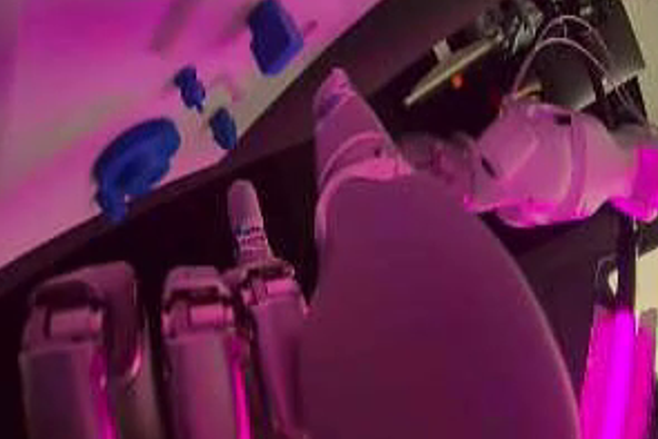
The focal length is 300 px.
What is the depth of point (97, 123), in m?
0.12
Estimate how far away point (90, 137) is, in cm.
12.5
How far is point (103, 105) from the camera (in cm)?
11.5
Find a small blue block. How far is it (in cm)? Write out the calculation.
Location: (273, 36)
Endpoints: (253, 49), (291, 21)
Span in the image = sqrt((291 - 253)^2 + (49 - 21)^2) = 47 px
True span: about 2.1 cm
Depth = focal length * true span / span in the image = 300 * 2.1 / 47 = 13.4 cm
